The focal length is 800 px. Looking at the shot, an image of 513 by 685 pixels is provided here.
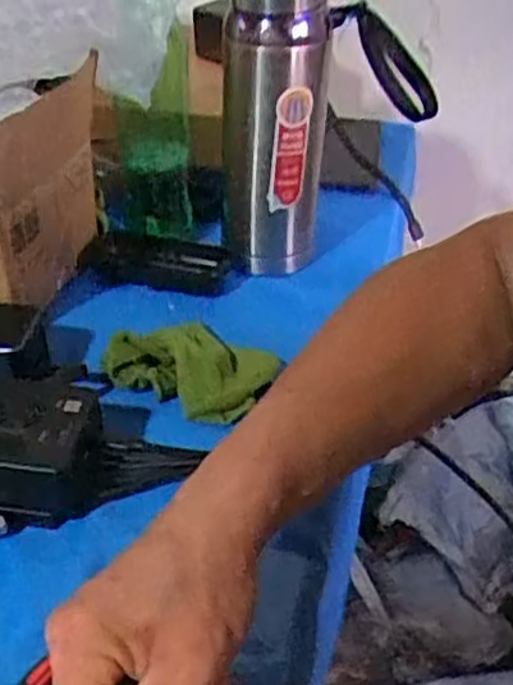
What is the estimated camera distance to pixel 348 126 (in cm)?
87.7

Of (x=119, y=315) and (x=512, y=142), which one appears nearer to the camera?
(x=119, y=315)

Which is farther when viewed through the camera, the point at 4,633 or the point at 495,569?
the point at 495,569

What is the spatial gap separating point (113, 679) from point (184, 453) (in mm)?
201

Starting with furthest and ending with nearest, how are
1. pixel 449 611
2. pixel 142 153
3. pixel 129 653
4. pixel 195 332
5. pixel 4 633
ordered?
pixel 449 611, pixel 142 153, pixel 195 332, pixel 4 633, pixel 129 653

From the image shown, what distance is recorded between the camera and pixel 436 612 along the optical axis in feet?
3.41

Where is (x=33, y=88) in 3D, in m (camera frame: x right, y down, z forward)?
(-0.155, -0.176, 0.564)

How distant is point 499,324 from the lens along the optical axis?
41.5 centimetres

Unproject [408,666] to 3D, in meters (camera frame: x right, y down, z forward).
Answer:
(0.198, 0.422, 1.035)

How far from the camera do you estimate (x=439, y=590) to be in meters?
1.05

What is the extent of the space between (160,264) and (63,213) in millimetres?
94

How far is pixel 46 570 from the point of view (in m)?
0.42

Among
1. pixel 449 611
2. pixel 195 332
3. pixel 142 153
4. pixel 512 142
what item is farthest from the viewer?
pixel 449 611

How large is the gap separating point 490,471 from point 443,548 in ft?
0.41

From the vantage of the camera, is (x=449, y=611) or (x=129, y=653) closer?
(x=129, y=653)

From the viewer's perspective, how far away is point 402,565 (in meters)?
1.05

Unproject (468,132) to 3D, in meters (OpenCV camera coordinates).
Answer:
(0.232, -0.229, 0.907)

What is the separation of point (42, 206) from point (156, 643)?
0.36 m

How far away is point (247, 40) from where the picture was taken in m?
0.58

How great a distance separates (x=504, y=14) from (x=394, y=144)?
0.21 m

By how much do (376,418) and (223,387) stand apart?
0.17 meters

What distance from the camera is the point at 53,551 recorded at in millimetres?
434

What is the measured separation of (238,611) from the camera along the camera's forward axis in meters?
0.30
